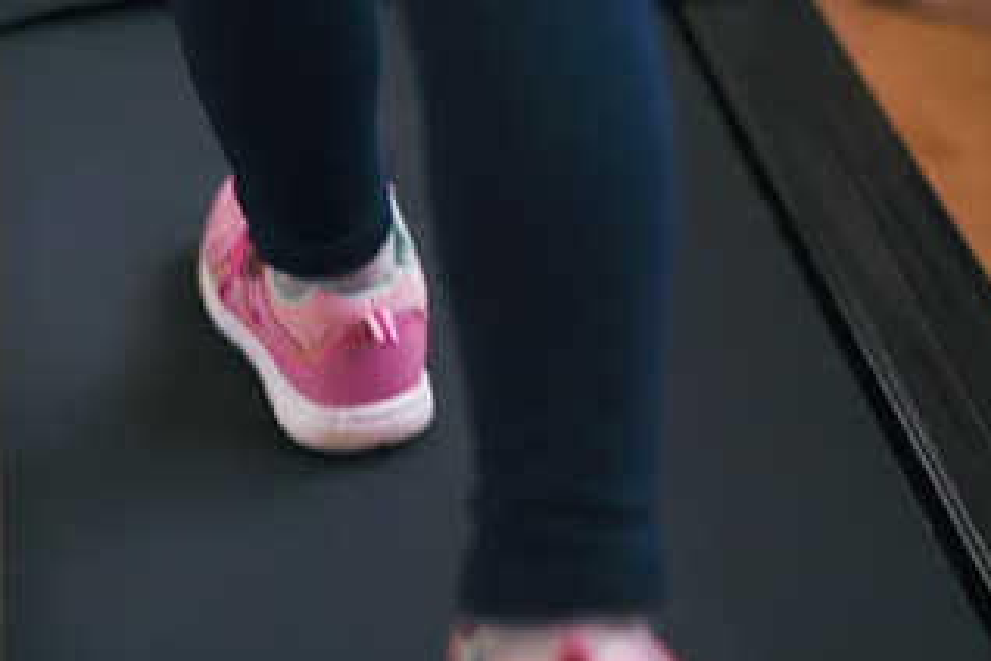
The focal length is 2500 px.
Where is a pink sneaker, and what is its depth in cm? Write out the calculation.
Pixel: (322, 338)
Edges: (204, 238), (428, 425)
Apparent size = √((428 − 204)² + (425 − 238)²) = 292 px
Real size ≈ 13.5 cm
Distance = focal length × real size / apparent size = 2500 × 13.5 / 292 = 115.6 cm
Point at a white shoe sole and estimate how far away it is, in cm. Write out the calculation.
Pixel: (322, 416)
Edges: (197, 285), (403, 441)
Apparent size = √((403 − 197)² + (441 − 285)²) = 258 px
Real size ≈ 12.0 cm
Distance = focal length × real size / apparent size = 2500 × 12.0 / 258 = 116.3 cm
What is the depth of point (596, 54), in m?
0.82
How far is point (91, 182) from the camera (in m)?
1.32
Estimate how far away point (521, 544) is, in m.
0.83
